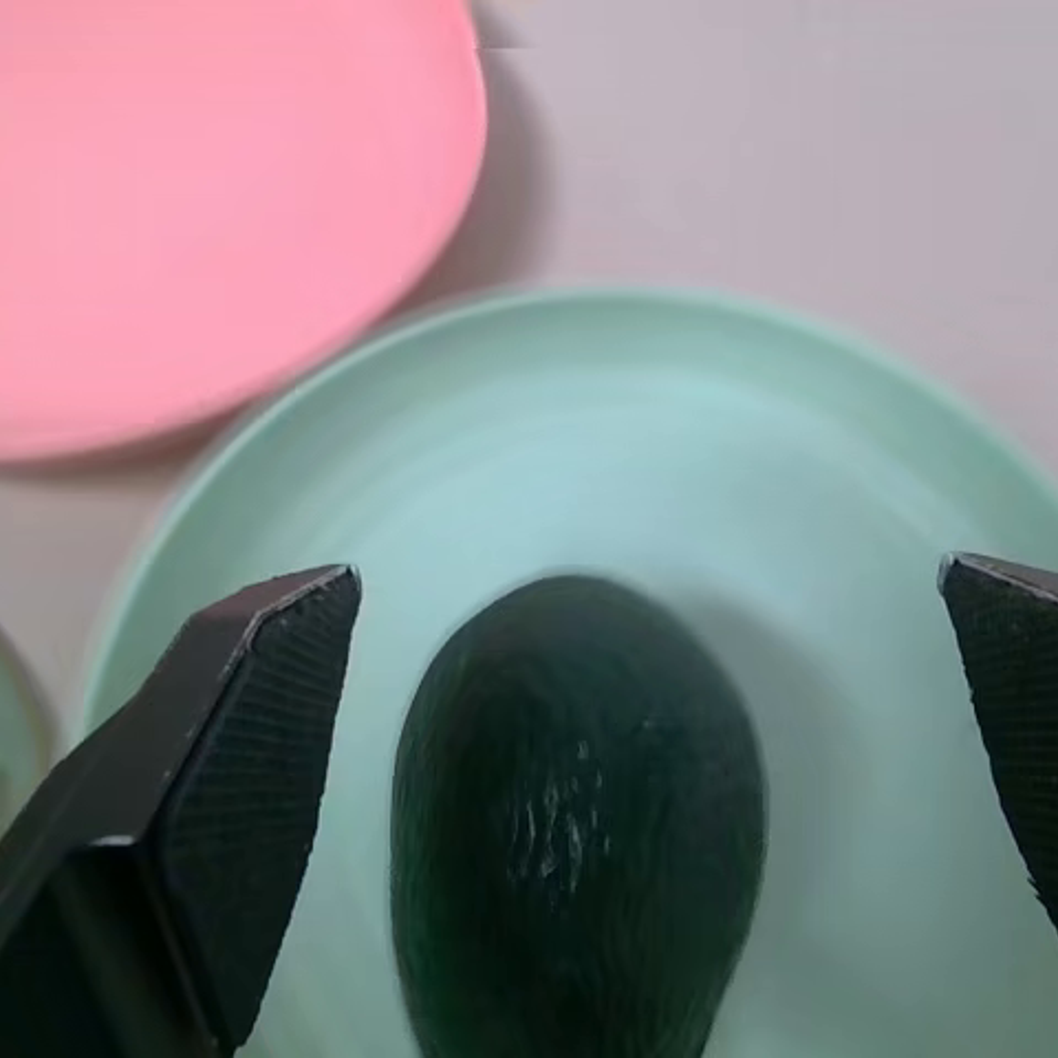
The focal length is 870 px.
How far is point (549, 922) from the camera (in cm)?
9.7
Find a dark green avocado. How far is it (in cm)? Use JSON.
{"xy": [580, 821], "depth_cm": 10.0}
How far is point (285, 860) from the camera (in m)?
0.078
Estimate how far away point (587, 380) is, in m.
0.182
